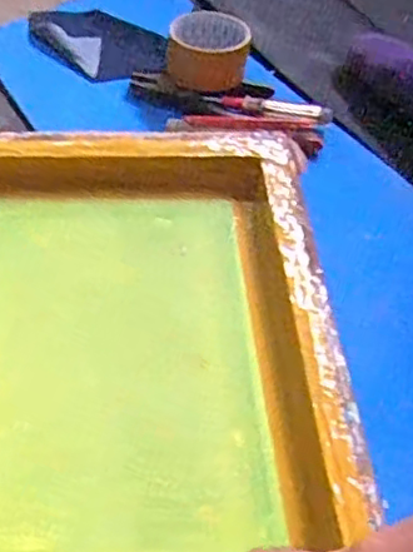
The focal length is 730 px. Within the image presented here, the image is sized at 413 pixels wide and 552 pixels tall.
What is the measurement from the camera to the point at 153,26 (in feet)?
2.675

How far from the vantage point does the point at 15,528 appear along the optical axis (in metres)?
0.495

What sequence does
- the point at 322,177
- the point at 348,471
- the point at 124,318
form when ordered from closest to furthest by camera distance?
the point at 348,471, the point at 124,318, the point at 322,177

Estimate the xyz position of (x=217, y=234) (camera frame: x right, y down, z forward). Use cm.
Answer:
(0.9, -3.7, 64.7)

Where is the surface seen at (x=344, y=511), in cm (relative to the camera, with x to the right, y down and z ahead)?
(9.0, 15.5, 51.0)

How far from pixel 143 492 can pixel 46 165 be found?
290 mm

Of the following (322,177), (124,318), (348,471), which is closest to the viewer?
(348,471)

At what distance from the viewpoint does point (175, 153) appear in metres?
0.649

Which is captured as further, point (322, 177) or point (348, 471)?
point (322, 177)

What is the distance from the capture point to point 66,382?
1.840 feet

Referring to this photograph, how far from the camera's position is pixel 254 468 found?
54.2 centimetres

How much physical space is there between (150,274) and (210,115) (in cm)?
18.1

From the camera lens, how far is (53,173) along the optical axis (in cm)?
64.0

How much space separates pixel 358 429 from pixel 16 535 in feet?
0.814

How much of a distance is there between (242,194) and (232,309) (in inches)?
4.23

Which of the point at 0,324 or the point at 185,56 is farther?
the point at 185,56

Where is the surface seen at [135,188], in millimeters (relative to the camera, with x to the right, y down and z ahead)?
(-65, -80, 656)

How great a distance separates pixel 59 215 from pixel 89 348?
0.130 metres

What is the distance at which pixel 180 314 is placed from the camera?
609mm

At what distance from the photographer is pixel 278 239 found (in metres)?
0.627

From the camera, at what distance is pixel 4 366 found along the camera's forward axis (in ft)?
1.818

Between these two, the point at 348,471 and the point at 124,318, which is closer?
the point at 348,471

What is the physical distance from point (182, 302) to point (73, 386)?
117 millimetres
